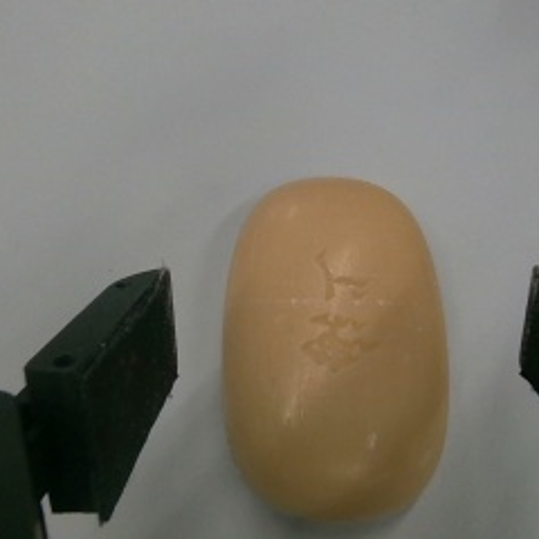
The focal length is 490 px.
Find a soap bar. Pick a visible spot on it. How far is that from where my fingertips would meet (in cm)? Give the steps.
Where the fingertips would meet: at (343, 297), depth ≈ 11.2 cm
Soap bar: at (333, 324), depth ≈ 11.7 cm
Ahead = object depth - fingertip depth = 11.7 - 11.2 = 0.5 cm
Right of the fingertips ≈ -0.2 cm
Down from the fingertips ≈ 0.7 cm
Straight-line distance = √(ahead² + right² + down²) = √(0.5² + (-0.2)² + 0.7²) = 0.9 cm
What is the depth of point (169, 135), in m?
0.171
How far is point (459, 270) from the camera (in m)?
0.150
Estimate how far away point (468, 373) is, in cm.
13.7
